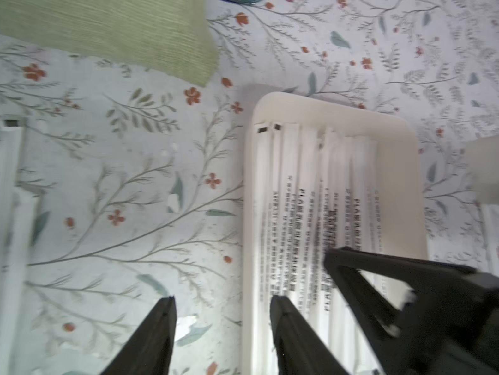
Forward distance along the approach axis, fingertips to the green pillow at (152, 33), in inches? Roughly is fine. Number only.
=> 3
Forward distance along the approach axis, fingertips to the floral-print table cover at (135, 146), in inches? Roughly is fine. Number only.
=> 4
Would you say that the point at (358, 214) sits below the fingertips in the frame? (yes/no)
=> no
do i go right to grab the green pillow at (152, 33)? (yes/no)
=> no
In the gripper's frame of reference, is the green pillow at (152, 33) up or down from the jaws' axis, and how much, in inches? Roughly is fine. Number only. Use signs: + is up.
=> 4
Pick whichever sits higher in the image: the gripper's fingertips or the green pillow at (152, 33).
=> the green pillow at (152, 33)
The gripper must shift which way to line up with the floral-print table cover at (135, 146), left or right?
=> left
